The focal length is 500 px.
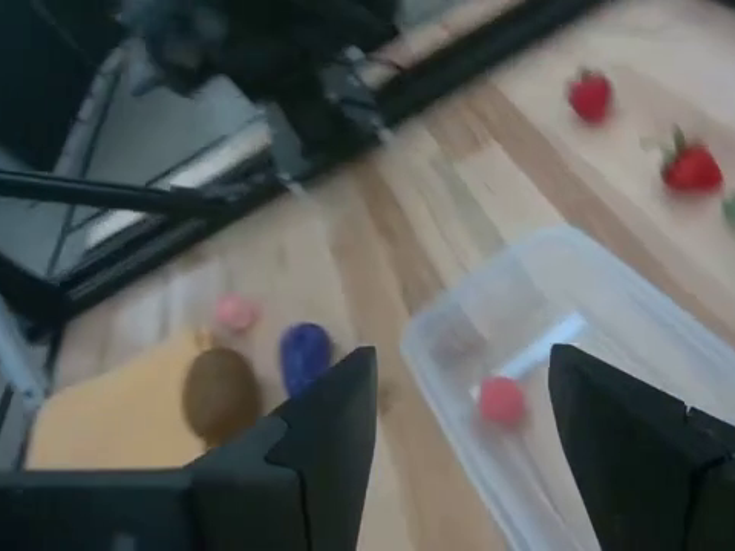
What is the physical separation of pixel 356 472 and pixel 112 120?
15.033 feet

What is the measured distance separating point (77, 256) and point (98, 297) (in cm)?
9.7

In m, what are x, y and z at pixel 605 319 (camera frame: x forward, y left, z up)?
(0.286, -0.143, -0.026)

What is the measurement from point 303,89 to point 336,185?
3.75 inches

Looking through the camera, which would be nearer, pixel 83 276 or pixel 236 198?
pixel 236 198

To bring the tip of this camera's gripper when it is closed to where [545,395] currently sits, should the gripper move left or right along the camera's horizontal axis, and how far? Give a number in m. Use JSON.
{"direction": "right", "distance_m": 0.081}

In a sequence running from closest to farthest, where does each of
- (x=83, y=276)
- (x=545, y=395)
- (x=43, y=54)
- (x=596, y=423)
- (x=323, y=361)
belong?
(x=596, y=423), (x=545, y=395), (x=323, y=361), (x=83, y=276), (x=43, y=54)

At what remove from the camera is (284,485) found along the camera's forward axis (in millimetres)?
55

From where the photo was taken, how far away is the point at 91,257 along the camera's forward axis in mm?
615

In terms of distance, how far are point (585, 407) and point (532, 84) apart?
44.4 cm

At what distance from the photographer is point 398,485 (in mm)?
288

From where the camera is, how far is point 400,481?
28.9 centimetres

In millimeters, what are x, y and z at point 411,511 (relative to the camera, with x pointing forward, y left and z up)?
(275, -25, -132)

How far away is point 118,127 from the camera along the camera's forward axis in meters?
3.86

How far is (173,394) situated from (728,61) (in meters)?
0.51

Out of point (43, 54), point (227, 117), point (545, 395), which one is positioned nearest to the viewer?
point (545, 395)

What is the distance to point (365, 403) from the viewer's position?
8.9 cm

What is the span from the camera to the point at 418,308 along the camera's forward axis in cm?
36.1

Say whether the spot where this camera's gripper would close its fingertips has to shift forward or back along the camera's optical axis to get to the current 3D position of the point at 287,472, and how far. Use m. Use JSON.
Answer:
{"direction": "back", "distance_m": 0.049}

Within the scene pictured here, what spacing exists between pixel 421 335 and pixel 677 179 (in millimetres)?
195

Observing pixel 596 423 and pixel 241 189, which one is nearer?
pixel 596 423

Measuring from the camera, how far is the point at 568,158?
37.9cm

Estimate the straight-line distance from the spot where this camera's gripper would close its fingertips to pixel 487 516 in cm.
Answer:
18.7

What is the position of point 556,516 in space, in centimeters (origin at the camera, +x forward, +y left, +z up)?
(23.6, -9.4, -12.0)

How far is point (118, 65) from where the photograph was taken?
4765 millimetres

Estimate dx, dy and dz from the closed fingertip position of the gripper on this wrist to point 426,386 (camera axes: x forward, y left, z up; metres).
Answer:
(0.152, -0.010, -0.039)
